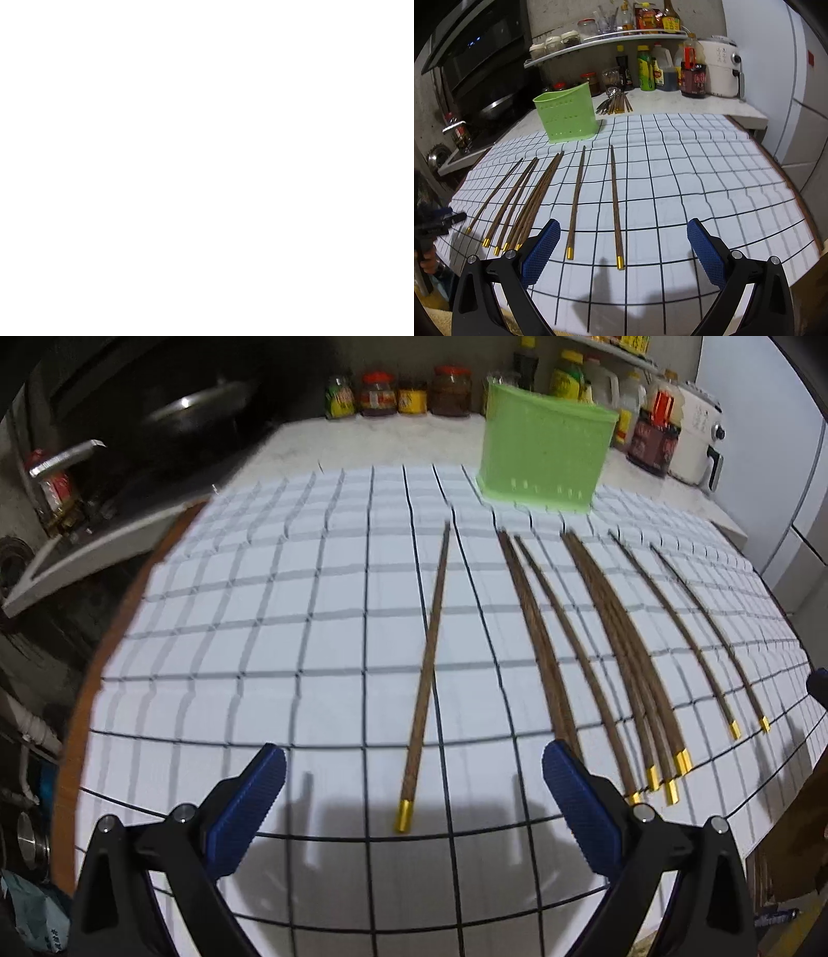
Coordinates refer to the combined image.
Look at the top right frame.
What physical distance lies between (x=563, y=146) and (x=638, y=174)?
0.207 metres

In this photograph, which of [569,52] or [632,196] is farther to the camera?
[569,52]

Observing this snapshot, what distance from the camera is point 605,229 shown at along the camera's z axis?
201 millimetres

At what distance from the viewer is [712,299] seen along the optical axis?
11.1cm

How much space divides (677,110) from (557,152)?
15.39 inches

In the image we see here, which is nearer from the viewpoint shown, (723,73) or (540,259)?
(540,259)

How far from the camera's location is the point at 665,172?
26.3 centimetres

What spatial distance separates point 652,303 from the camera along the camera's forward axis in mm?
125

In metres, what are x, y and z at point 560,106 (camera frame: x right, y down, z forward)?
(-0.149, -0.168, 0.333)

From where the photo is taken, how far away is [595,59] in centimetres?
65.1

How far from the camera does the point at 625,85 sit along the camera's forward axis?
708 mm

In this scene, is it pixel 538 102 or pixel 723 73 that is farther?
pixel 723 73

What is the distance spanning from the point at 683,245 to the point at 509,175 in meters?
0.399

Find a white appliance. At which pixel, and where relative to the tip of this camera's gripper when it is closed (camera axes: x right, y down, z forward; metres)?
(722, 67), offset (0.425, -0.505, 0.333)

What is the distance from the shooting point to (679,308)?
114 mm

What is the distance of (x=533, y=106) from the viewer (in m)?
0.808

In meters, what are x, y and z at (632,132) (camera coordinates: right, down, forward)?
(0.024, -0.106, 0.373)

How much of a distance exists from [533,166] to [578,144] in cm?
12.3
